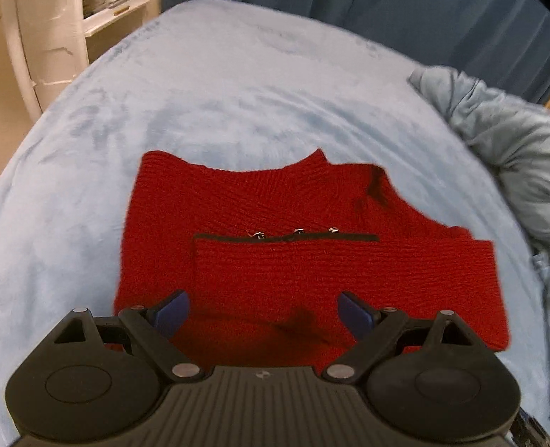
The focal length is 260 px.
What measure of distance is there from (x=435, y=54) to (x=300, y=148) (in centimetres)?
106.0

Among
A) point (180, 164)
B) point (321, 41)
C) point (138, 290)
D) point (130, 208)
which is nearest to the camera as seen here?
point (138, 290)

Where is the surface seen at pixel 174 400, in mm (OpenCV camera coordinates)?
(-22, 40, 47)

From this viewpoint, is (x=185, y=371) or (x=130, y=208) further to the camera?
(x=130, y=208)

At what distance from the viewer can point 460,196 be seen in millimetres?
409

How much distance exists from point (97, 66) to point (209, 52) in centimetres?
23.5

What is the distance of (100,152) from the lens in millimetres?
256

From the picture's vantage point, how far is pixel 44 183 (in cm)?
21.5

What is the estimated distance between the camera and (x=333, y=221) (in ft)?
0.878

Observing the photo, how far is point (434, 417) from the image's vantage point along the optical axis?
3.8 centimetres

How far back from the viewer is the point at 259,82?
422 millimetres

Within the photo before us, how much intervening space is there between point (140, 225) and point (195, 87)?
0.916 ft

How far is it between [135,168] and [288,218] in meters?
0.175

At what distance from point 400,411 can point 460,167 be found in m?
0.608

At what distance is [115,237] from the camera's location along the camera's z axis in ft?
0.698

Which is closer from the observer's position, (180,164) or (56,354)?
(56,354)

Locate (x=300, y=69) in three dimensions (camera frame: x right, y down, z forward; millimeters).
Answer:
(57, -333, 500)

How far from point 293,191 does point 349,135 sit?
19.1 centimetres

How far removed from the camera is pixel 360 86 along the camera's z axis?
0.532 meters

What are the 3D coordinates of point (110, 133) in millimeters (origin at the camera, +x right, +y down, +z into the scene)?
(-208, -117, 275)

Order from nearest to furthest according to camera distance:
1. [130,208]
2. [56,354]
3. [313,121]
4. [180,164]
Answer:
[56,354] → [130,208] → [180,164] → [313,121]

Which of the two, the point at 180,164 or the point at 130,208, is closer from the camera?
the point at 130,208

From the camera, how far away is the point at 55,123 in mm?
262
